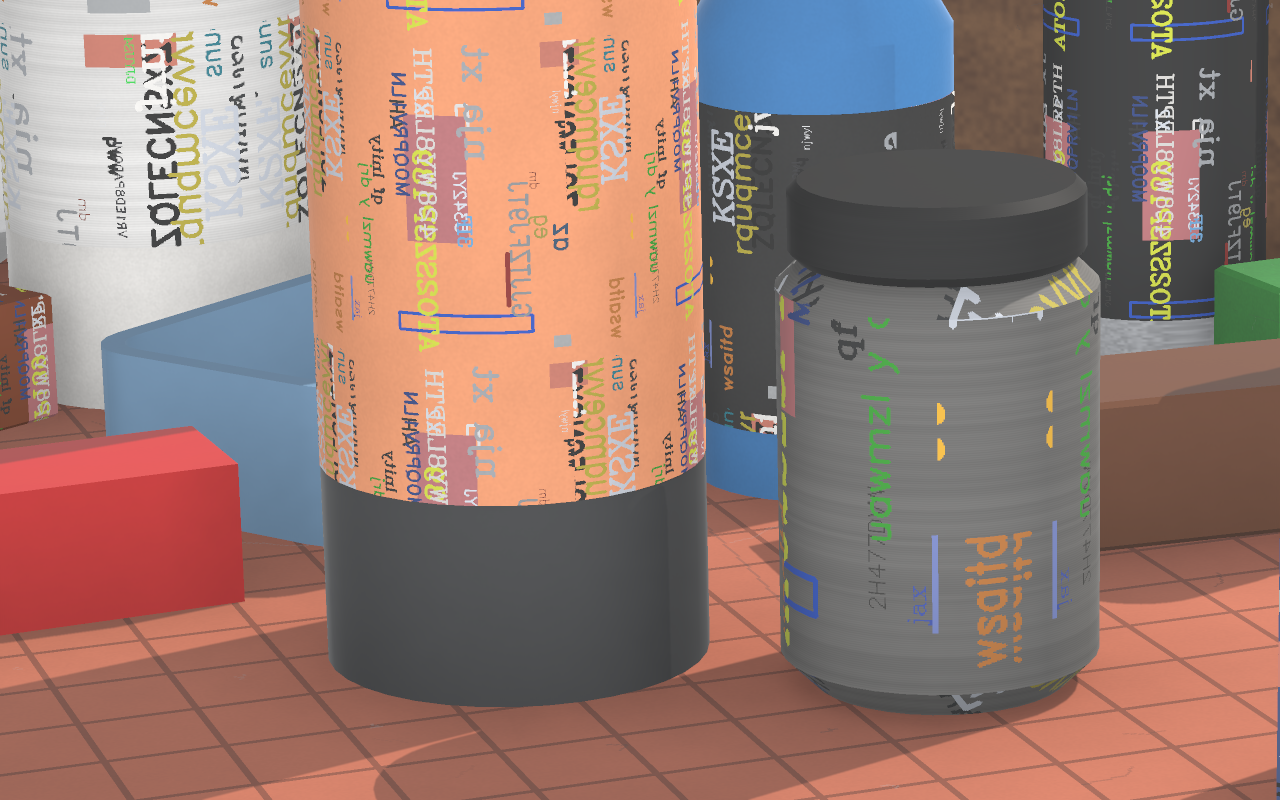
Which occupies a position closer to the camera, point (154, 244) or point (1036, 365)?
point (1036, 365)

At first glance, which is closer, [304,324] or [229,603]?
[229,603]

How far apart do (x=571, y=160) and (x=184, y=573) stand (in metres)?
0.144

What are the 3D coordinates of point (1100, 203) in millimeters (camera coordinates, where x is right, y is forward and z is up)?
(110, 1075, 47)

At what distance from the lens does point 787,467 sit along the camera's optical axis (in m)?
0.850

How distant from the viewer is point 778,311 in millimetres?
847

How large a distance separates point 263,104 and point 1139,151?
0.685ft

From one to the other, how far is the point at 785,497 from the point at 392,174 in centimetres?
9.7

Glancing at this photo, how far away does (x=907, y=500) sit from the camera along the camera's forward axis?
2.726 feet

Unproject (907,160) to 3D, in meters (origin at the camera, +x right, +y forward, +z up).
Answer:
(0.051, 0.861, 0.046)

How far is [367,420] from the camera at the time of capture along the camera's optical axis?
0.854 m

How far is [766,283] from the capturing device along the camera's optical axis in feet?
3.209

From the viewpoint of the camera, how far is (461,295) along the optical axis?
32.97 inches

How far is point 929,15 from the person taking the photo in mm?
975

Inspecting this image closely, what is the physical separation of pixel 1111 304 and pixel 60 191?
0.253 metres

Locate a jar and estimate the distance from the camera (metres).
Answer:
(938,430), 0.827 metres

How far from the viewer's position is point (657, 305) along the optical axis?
85.1 cm

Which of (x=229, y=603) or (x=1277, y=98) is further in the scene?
(x=1277, y=98)
